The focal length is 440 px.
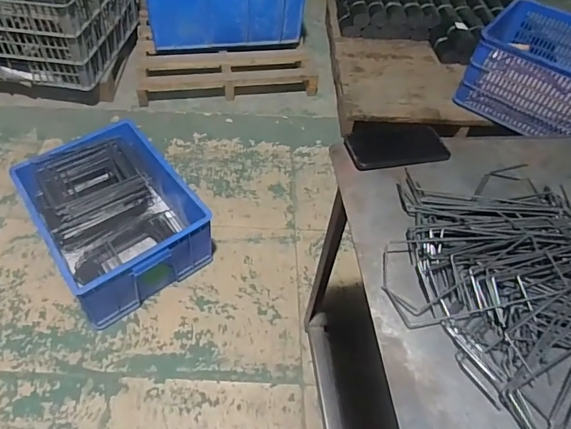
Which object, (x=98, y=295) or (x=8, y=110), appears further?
(x=8, y=110)

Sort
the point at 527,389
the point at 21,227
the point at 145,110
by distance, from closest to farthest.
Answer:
1. the point at 527,389
2. the point at 21,227
3. the point at 145,110

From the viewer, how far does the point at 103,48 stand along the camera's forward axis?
1717 millimetres

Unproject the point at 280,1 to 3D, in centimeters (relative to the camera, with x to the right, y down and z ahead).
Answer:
(-2.1, -89.2, 177.4)

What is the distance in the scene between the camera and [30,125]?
168.6 cm

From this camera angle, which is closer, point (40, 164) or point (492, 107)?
point (40, 164)

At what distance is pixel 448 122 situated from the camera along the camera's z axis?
1.710 metres

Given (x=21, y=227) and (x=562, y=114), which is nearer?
(x=21, y=227)

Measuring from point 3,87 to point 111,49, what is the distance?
486mm

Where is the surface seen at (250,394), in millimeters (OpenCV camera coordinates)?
(-95, 456, 1181)

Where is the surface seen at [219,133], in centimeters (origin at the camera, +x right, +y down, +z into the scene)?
(-27.3, -33.7, 177.4)

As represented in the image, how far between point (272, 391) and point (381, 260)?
2.369 ft

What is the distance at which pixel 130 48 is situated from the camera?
1931 mm

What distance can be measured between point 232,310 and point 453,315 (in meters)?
0.838

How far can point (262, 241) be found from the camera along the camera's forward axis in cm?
148.1

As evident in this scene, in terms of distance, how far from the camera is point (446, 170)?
0.738 m

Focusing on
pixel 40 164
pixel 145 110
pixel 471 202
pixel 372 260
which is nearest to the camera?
pixel 372 260

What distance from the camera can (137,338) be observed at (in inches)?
49.05

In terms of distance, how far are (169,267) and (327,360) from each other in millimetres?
499

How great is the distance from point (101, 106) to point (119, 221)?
2.144 ft

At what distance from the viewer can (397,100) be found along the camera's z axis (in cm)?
182.0

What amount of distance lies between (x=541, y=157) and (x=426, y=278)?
358 millimetres

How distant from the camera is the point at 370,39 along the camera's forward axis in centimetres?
203.8
